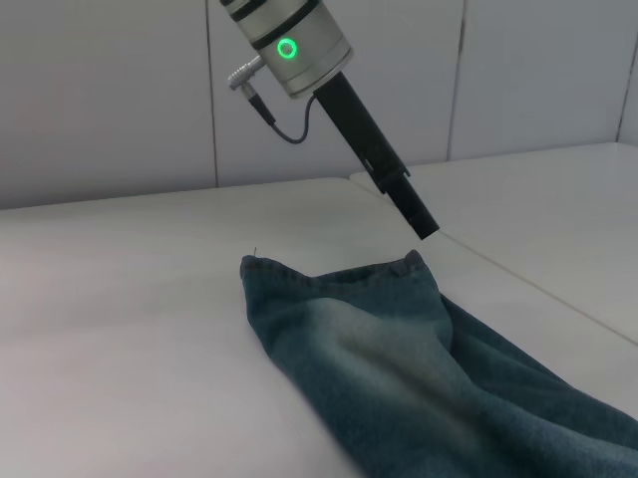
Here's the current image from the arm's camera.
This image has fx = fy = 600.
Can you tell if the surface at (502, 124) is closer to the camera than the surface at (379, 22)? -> No
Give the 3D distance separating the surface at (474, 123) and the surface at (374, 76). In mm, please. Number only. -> 212
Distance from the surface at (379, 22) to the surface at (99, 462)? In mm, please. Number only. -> 713
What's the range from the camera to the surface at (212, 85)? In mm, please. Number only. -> 813
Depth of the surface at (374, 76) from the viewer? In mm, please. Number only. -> 904
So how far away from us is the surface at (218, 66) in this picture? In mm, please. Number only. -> 807
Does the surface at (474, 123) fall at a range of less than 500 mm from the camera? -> No
